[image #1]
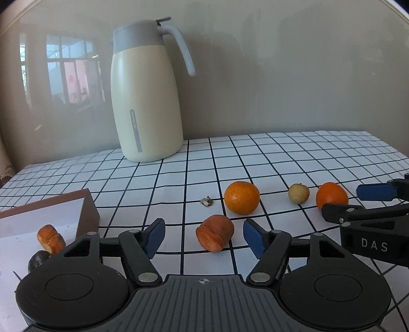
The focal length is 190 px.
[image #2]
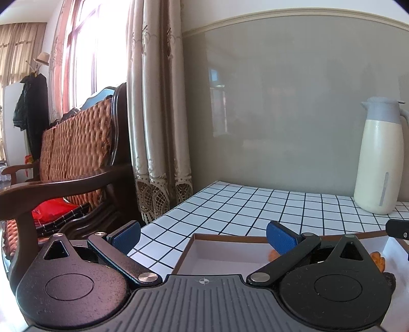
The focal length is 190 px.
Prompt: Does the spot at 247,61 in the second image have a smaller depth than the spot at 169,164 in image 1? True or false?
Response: False

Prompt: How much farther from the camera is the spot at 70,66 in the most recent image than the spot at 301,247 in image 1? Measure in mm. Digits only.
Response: 1212

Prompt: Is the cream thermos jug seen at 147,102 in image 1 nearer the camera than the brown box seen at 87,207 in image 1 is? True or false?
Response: False

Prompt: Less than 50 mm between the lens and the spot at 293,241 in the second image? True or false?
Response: False

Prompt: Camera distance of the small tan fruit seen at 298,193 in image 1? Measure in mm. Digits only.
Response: 208

